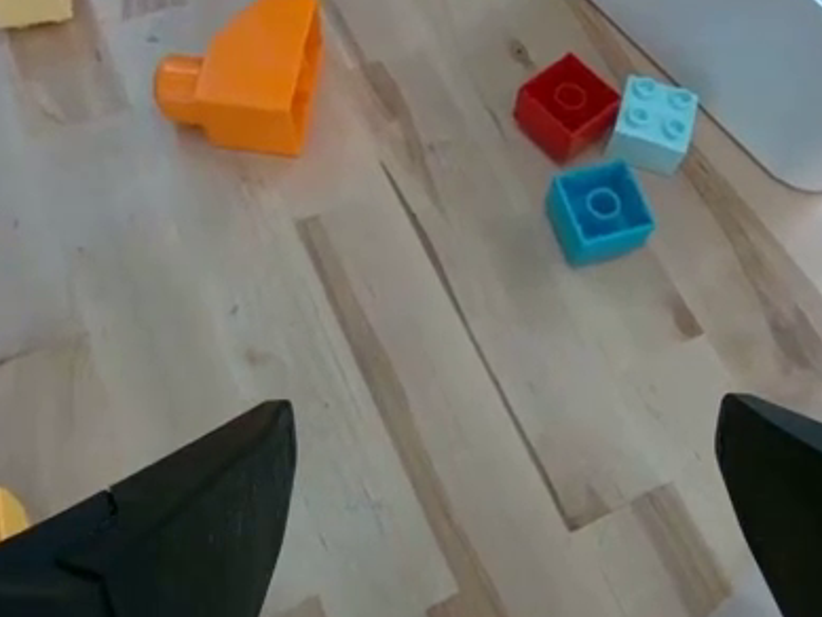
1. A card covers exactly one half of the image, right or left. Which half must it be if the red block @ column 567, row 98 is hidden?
right
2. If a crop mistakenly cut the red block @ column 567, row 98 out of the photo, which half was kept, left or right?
left
